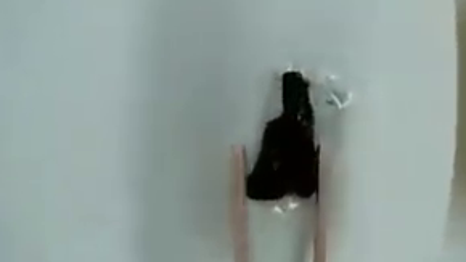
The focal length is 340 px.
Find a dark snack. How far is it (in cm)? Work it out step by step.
Position in the image: (285, 169)
Edges: (282, 77), (282, 196)
Span in the image = 196 - 77 = 119 px
Actual span ~ 4.7 cm
Distance = focal length * actual span / span in the image = 340 * 4.7 / 119 = 13.4 cm
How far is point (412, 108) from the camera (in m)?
0.139
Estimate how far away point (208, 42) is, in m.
0.135
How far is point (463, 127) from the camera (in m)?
0.140
